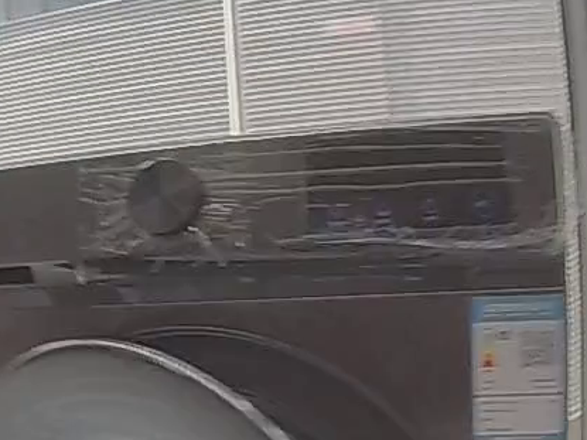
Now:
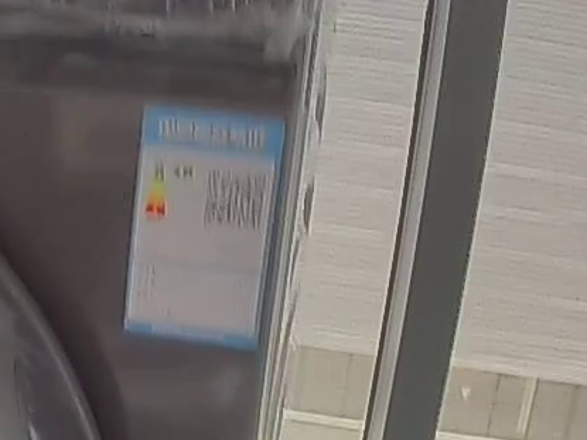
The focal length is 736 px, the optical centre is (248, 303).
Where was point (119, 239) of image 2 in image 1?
[463, 391]
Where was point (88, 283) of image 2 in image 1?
[437, 430]
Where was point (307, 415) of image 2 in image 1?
out of view
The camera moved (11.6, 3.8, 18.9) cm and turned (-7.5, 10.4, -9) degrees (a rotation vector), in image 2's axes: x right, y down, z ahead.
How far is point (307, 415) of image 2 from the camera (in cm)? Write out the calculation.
Same point in image 1: out of view, so can't triangulate
Depth: about 103.9 cm
